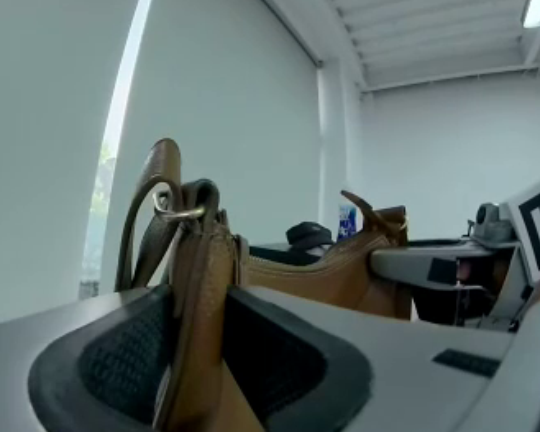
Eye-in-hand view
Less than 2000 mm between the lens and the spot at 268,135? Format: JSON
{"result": true}
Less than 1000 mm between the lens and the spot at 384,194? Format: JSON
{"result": false}
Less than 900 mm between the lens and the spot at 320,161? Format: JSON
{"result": false}
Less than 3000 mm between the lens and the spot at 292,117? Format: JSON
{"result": true}
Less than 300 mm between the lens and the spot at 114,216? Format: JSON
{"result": false}
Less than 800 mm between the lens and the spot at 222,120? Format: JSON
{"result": false}
